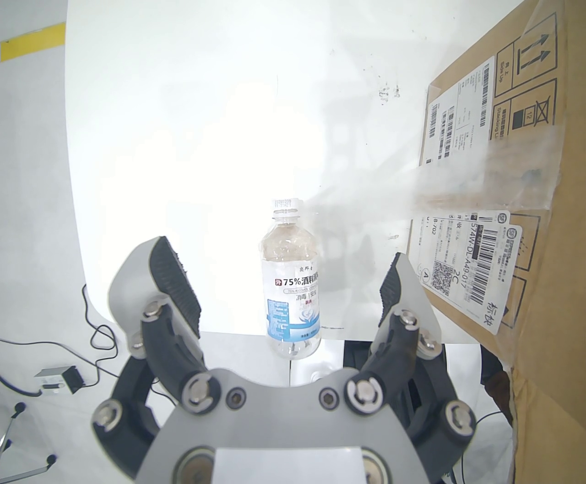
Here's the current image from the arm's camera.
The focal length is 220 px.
what is distance of the blue-white label near 291,293 to the camera
Tell me briefly. The depth of the blue-white label near 291,293 is 8.5 inches.
What's the camera depth reading for the spot at 506,68? Tell me briefly. The spot at 506,68 sits 4.9 inches from the camera.
Find the real distance, not the image one, between the spot at 479,437 and the blue-white label near 291,293. Answer in a sentence. The distance of the spot at 479,437 from the blue-white label near 291,293 is about 66.1 inches.
how far is it the spot at 506,68 to the spot at 91,323
Answer in a sentence. Going straight from the spot at 506,68 to the spot at 91,323 covers 58.4 inches.
At what distance from the camera does the spot at 165,475 appear? Answer in a sentence. Seen from the camera, the spot at 165,475 lies at a depth of 1.7 inches.
What is the depth separation between the spot at 231,282 and the spot at 479,437, the farther of the two? Answer in a sentence. Along the optical axis, the spot at 479,437 is offset behind the spot at 231,282 by 29.6 inches.
